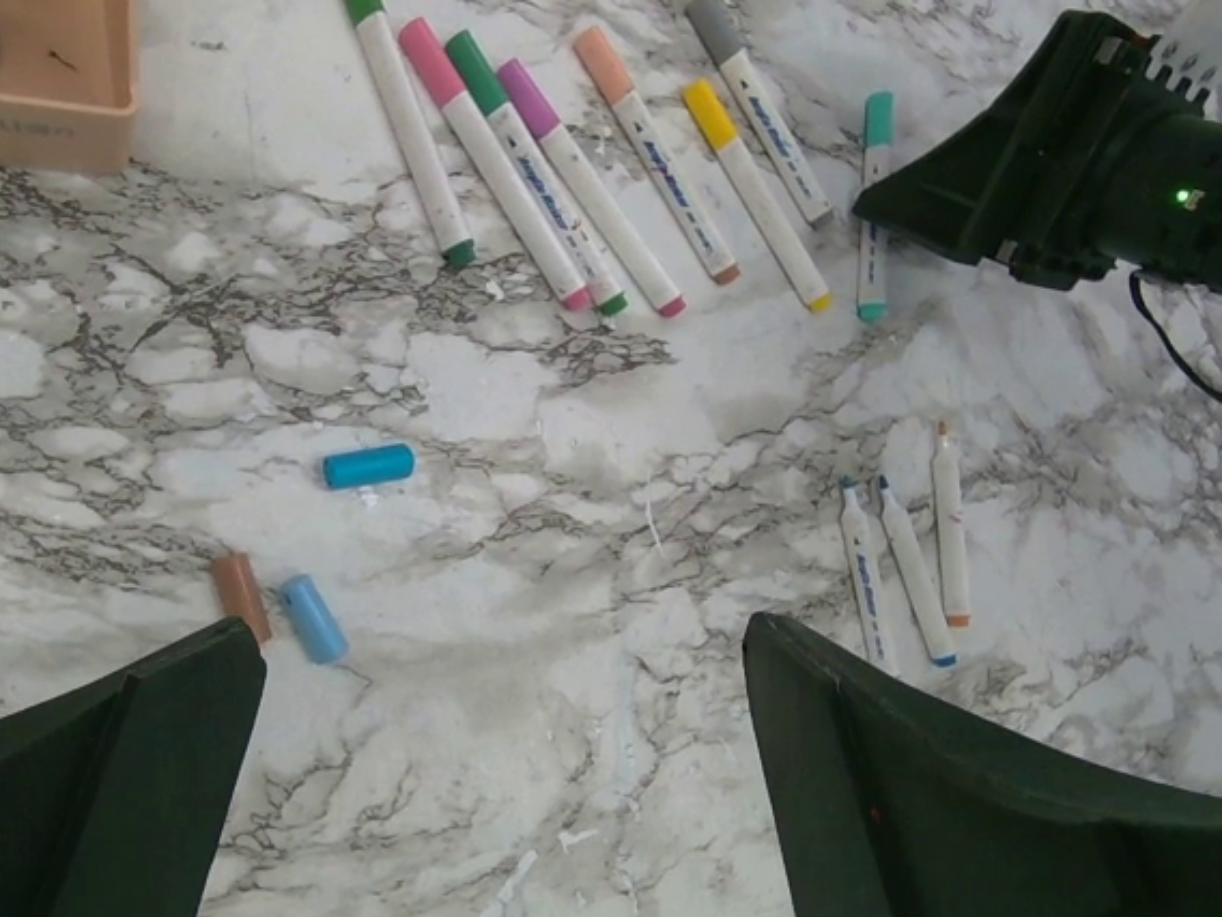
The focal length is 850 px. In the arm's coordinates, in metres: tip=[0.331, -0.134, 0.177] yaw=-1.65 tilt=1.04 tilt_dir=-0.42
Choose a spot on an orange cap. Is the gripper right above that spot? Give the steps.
Orange cap: at (592, 44)
Going straight down, the gripper lands at: (287, 614)
Error right in the picture ≈ 0.120 m
Error up in the picture ≈ 0.236 m
Picture right, in the arm's axes = (cos(yaw), sin(yaw)) = (cos(-1.65), sin(-1.65)) = (-0.079, -0.997)
Picture up, in the arm's axes = (-sin(yaw), cos(yaw)) = (0.997, -0.079)
Move = error right · picture right + error up · picture up = 0.120 · (-0.079, -0.997) + 0.236 · (0.997, -0.079) = (0.226, -0.138) m
New position = tip + move = (0.331, -0.134) + (0.226, -0.138) = (0.557, -0.272) m
Distance to move = √(0.226² + (-0.138)²) = 0.265 m
Lined up (within 0.02 m)? 0.265 ≥ 0.02, so no
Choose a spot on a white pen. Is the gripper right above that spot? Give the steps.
White pen: at (913, 569)
Going straight down, the gripper lands at: (287, 614)
Error right in the picture ≈ 0.323 m
Error up in the picture ≈ 0.018 m
Picture right, in the arm's axes = (cos(yaw), sin(yaw)) = (cos(-1.65), sin(-1.65)) = (-0.079, -0.997)
Picture up, in the arm's axes = (-sin(yaw), cos(yaw)) = (0.997, -0.079)
Move = error right · picture right + error up · picture up = 0.323 · (-0.079, -0.997) + 0.018 · (0.997, -0.079) = (-0.008, -0.323) m
New position = tip + move = (0.331, -0.134) + (-0.008, -0.323) = (0.323, -0.457) m
Distance to move = √((-0.008)² + (-0.323)²) = 0.323 m
Lined up (within 0.02 m)? 0.323 ≥ 0.02, so no
